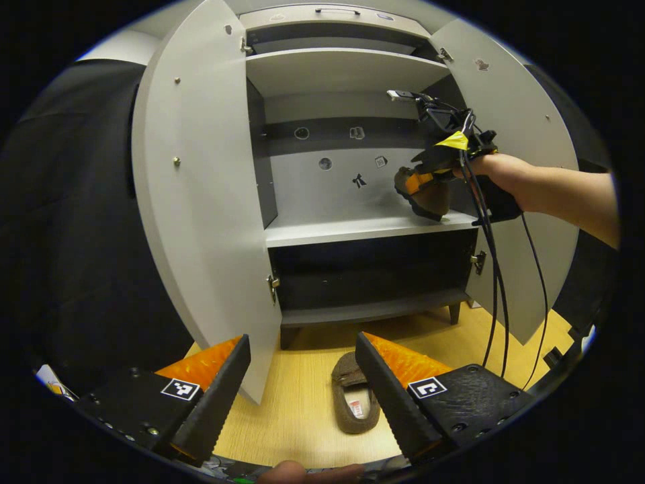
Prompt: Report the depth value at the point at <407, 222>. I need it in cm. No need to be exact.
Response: 39 cm.

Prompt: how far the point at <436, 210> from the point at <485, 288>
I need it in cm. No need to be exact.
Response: 21 cm.

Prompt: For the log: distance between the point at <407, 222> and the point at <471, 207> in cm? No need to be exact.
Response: 18 cm.

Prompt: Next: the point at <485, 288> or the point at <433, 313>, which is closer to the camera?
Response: The point at <485, 288>.

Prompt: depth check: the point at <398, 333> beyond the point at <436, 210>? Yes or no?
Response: Yes.

